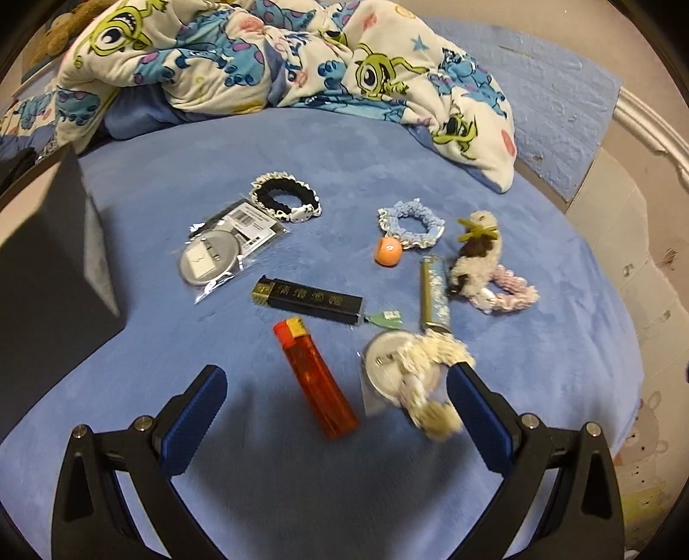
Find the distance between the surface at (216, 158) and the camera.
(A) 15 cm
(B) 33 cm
B
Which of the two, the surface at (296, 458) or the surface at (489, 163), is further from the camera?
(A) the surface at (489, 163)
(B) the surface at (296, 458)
A
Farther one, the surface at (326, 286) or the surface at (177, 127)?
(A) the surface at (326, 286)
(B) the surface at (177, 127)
B
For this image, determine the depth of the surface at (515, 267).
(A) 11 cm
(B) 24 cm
B
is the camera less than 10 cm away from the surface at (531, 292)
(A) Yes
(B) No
B
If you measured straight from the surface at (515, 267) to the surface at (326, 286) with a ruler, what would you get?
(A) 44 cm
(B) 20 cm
B
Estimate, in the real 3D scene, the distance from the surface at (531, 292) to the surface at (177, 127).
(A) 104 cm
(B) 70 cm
B
